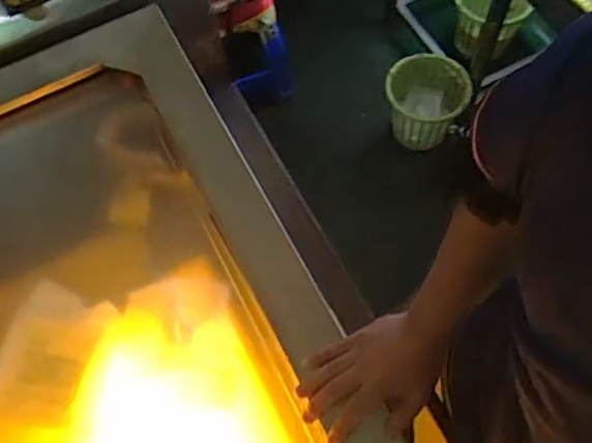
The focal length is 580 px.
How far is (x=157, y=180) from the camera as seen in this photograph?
3.316 feet

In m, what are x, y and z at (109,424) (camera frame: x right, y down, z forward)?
(-0.265, 0.288, 0.820)

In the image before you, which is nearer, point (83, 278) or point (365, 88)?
point (83, 278)

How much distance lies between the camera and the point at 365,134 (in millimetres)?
2002

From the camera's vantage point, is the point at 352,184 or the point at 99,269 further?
the point at 352,184

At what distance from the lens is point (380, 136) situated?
2.01 meters

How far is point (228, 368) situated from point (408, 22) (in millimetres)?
1487

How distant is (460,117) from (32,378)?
53.91 inches

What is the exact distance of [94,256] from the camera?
3.352ft

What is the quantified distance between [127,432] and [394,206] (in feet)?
4.70

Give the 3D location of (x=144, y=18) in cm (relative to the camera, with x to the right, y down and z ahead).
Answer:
(-23.3, -31.2, 88.8)

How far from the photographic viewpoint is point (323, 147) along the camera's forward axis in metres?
1.98

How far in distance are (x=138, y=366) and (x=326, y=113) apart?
51.13 inches

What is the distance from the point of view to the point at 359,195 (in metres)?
2.03

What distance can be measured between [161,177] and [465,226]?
23.07 inches

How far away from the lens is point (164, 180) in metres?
1.01

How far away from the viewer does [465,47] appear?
2026 millimetres

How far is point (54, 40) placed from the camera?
0.89 metres

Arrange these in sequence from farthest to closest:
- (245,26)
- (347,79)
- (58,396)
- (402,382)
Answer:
(347,79) > (245,26) > (58,396) > (402,382)

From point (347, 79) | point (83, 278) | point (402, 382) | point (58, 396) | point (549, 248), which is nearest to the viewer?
point (549, 248)

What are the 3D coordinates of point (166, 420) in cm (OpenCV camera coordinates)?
(-18.7, 28.6, 83.1)

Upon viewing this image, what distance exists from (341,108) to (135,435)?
139.1 cm

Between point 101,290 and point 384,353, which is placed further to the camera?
point 101,290
